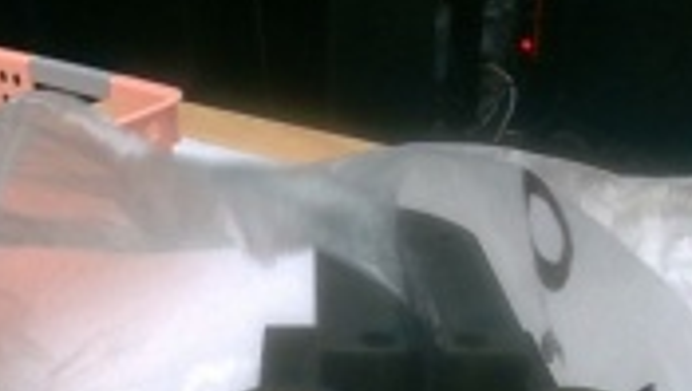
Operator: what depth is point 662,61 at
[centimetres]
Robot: around 180cm
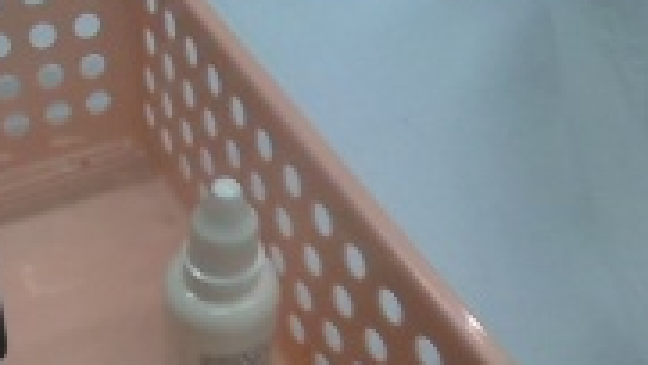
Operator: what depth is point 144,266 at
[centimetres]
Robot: around 26cm
